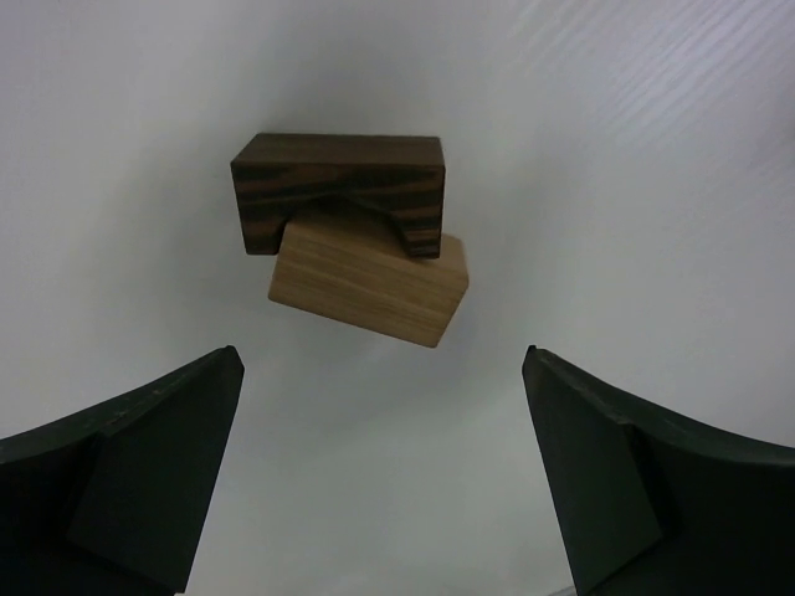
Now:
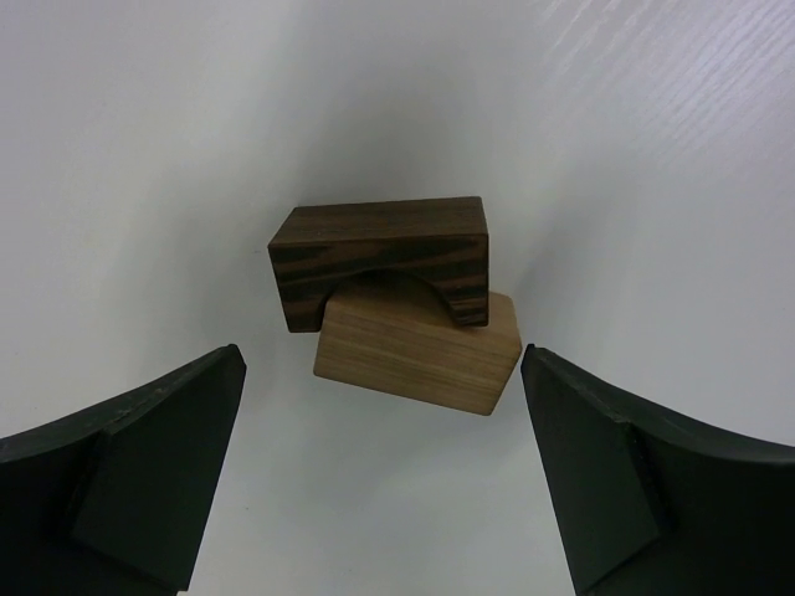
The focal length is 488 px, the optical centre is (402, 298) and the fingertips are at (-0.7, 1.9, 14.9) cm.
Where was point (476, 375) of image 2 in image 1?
[424, 307]
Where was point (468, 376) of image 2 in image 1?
[417, 308]
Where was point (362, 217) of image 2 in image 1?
[324, 146]
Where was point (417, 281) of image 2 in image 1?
[375, 211]
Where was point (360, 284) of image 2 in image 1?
[320, 212]
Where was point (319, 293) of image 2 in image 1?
[279, 216]
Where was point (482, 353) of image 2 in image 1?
[431, 285]
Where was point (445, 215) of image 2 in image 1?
[405, 149]
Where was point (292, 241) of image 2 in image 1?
[254, 160]
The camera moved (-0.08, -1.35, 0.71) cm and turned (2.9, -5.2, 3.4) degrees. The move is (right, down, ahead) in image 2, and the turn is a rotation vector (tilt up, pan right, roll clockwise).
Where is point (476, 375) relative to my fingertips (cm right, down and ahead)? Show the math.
In image 1: (424, 307)
Lens distortion: small
Without the rotation = (424, 307) rotated by (-2.9, 5.2, -3.4) degrees = (470, 329)
Parallax in y = 329 - 375 = -46 px
Pixels from centre = 329 - 298 = 31 px
Depth = (focal length × move down - pixels from centre × move ahead) / parallax = (488 × (-1.35) - 31 × 0.71) / (-46) = (-658.8 - 22.01) / (-46) = -680.81 / (-46) = 14.8 cm
Right of the camera = (x - centre x) × depth / focal length = (476 - 402) × 14.8 / 488 = 2.2 cm
Down from the camera = (y - centre y) × depth / focal length = (375 - 298) × 14.8 / 488 = 2.3 cm
Offset = (right, down, depth) - fingertips = (2.2, 2.3, 14.8) - (-0.7, 1.9, 14.9) = (2.9, 0.4, -0.1) cm
Between the fingers? maybe
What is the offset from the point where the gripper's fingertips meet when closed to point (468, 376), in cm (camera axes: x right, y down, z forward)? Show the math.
In image 1: (417, 308)
Lens distortion: small
Without the rotation = (417, 308) rotated by (-2.9, 5.2, -3.4) degrees = (463, 331)
Parallax in y = 331 - 376 = -45 px
Pixels from centre = 331 - 298 = 33 px
Depth = (focal length × move down - pixels from centre × move ahead) / parallax = (488 × (-1.35) - 33 × 0.71) / (-45) = (-658.8 - 23.43) / (-45) = -682.23 / (-45) = 15.2 cm
Right of the camera = (x - centre x) × depth / focal length = (468 - 402) × 15.2 / 488 = 2.1 cm
Down from the camera = (y - centre y) × depth / focal length = (376 - 298) × 15.2 / 488 = 2.4 cm
Offset = (right, down, depth) - fingertips = (2.1, 2.4, 15.2) - (-0.7, 1.9, 14.9) = (2.8, 0.5, 0.3) cm
Between the fingers? maybe
